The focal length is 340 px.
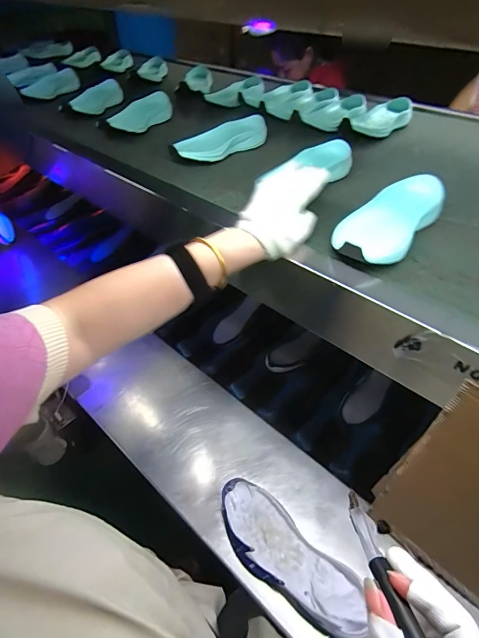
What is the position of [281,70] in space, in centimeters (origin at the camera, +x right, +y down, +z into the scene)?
(16.5, -98.9, 135.3)

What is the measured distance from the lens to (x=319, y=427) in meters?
0.75

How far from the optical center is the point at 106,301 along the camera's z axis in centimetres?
34.4

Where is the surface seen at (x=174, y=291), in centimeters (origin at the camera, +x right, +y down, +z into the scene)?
(-7.0, -3.0, 36.8)

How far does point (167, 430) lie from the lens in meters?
0.69

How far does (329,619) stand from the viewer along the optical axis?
45.4 cm

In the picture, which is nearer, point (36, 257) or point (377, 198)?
point (377, 198)

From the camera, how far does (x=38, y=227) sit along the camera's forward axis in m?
1.26

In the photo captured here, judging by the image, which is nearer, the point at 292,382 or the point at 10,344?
the point at 10,344

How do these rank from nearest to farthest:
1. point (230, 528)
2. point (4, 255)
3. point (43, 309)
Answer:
1. point (43, 309)
2. point (230, 528)
3. point (4, 255)

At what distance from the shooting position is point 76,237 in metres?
1.23

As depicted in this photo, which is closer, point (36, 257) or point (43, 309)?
point (43, 309)

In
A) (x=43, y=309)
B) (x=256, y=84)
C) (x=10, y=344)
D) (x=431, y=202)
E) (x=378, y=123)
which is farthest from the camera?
(x=256, y=84)

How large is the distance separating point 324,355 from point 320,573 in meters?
0.42

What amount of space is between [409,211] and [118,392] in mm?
654

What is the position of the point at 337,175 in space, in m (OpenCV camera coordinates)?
(0.163, -0.237, 0.564)

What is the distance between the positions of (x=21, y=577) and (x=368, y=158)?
2.407 feet

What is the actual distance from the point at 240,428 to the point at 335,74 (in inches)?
56.01

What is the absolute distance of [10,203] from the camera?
1.48m

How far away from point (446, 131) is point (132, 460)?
3.120 feet

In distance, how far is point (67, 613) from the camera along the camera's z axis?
7.11 inches

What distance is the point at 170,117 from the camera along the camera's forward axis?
0.79 meters

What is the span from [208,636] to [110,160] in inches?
25.92
